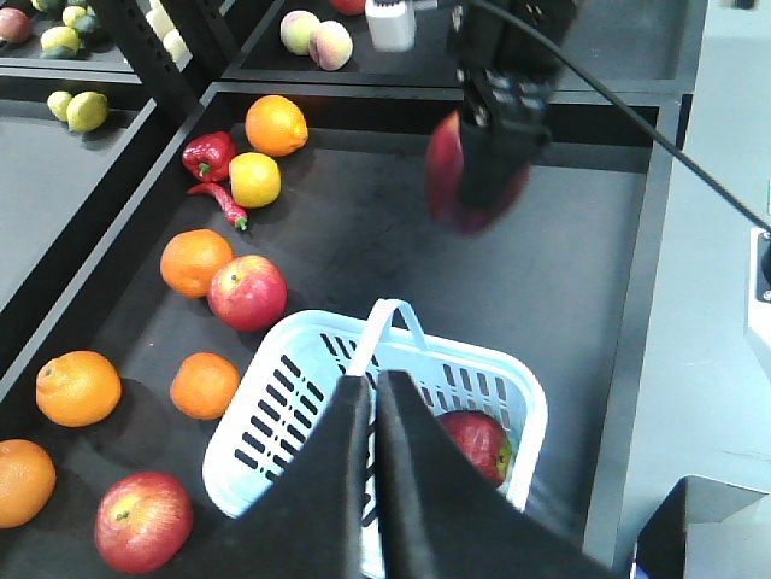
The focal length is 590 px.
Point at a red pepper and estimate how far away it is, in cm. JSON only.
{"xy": [207, 156], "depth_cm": 93.8}
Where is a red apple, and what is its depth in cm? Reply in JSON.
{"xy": [146, 512], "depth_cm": 59.8}
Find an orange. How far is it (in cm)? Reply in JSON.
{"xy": [78, 391], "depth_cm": 71.4}
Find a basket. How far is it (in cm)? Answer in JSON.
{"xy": [315, 346], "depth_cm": 60.8}
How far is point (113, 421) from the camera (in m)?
0.769
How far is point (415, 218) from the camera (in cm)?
82.2
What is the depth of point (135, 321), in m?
0.858
